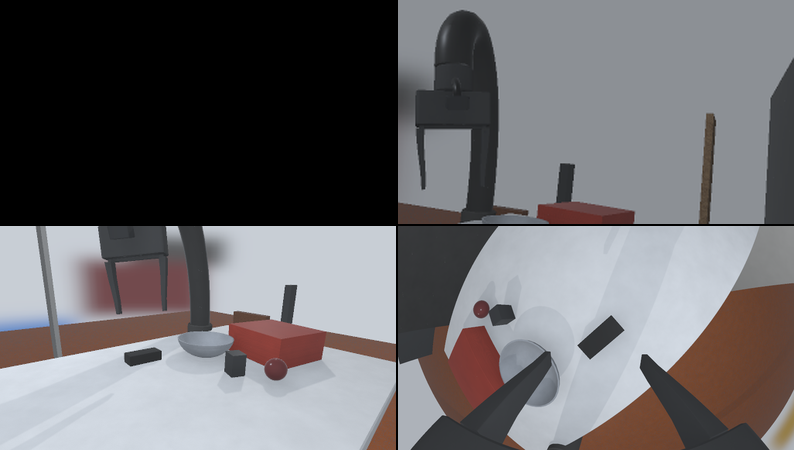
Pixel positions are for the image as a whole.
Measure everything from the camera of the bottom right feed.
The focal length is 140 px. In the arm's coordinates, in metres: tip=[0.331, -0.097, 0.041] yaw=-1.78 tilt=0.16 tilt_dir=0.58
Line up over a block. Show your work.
Block: at (600, 337)
Where the gripper would land: (602, 344)
Offset right in the image ≈ -0.002 m
Offset up in the image ≈ 0.011 m
Image right, in the arm's axes = (cos(yaw), sin(yaw)) = (cos(-1.78), sin(-1.78)) = (-0.208, -0.978)
Image up, in the arm's axes = (-sin(yaw), cos(yaw)) = (0.978, -0.208)
Move = offset right × image right + offset up × image up = -0.002 × (-0.208, -0.978) + 0.011 × (0.978, -0.208) = (0.011, 0.000) m
Target = tip + move = (0.331, -0.097) + (0.011, 0.000) = (0.342, -0.097) m
Distance to move = √(0.011² + 0.000²) = 0.011 m
Lined up before the move (within 0.02 m)? 0.011 < 0.02, so yes
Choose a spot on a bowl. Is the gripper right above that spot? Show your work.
Bowl: at (521, 359)
Where the gripper would land: (602, 344)
Offset right in the image ≈ -0.172 m
Offset up in the image ≈ -0.048 m
Image right, in the arm's axes = (cos(yaw), sin(yaw)) = (cos(-1.78), sin(-1.78)) = (-0.208, -0.978)
Image up, in the arm's axes = (-sin(yaw), cos(yaw)) = (0.978, -0.208)
Move = offset right × image right + offset up × image up = -0.172 × (-0.208, -0.978) + (-0.048) × (0.978, -0.208) = (-0.011, 0.178) m
Target = tip + move = (0.331, -0.097) + (-0.011, 0.178) = (0.320, 0.081) m
Distance to move = √((-0.011)² + 0.178²) = 0.178 m
Lined up (within 0.02 m)? 0.178 ≥ 0.02, so no
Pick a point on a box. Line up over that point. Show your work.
Box: at (476, 365)
Where the gripper would land: (602, 344)
Offset right in the image ≈ -0.254 m
Offset up in the image ≈ -0.053 m
Image right, in the arm's axes = (cos(yaw), sin(yaw)) = (cos(-1.78), sin(-1.78)) = (-0.208, -0.978)
Image up, in the arm's axes = (-sin(yaw), cos(yaw)) = (0.978, -0.208)
Move = offset right × image right + offset up × image up = -0.254 × (-0.208, -0.978) + (-0.053) × (0.978, -0.208) = (0.001, 0.259) m
Target = tip + move = (0.331, -0.097) + (0.001, 0.259) = (0.332, 0.162) m
Distance to move = √(0.001² + 0.259²) = 0.259 m
Lined up before the move (within 0.02 m)? 0.259 ≥ 0.02, so no
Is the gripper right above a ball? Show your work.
Ball: at (481, 309)
Where the gripper would land: (602, 344)
Offset right in the image ≈ -0.265 m
Offset up in the image ≈ 0.062 m
Image right, in the arm's axes = (cos(yaw), sin(yaw)) = (cos(-1.78), sin(-1.78)) = (-0.208, -0.978)
Image up, in the arm's axes = (-sin(yaw), cos(yaw)) = (0.978, -0.208)
Move = offset right × image right + offset up × image up = -0.265 × (-0.208, -0.978) + 0.062 × (0.978, -0.208) = (0.116, 0.246) m
Target = tip + move = (0.331, -0.097) + (0.116, 0.246) = (0.447, 0.149) m
Distance to move = √(0.116² + 0.246²) = 0.272 m
Lined up (within 0.02 m)? 0.272 ≥ 0.02, so no
